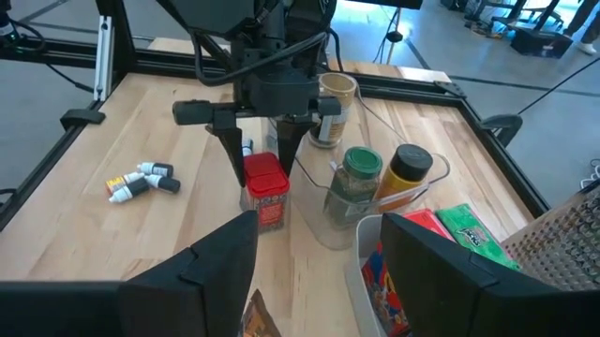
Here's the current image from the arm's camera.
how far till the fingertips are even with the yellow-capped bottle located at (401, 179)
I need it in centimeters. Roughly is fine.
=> 24 centimeters
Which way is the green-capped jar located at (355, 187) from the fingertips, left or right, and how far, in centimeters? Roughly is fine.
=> right: 6 centimeters
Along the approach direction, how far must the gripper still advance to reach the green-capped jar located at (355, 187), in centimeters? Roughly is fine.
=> 23 centimeters
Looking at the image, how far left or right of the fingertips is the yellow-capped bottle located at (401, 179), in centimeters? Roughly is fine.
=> right: 11 centimeters
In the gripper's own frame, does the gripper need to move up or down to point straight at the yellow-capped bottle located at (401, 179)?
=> down
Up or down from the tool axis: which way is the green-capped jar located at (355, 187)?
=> down
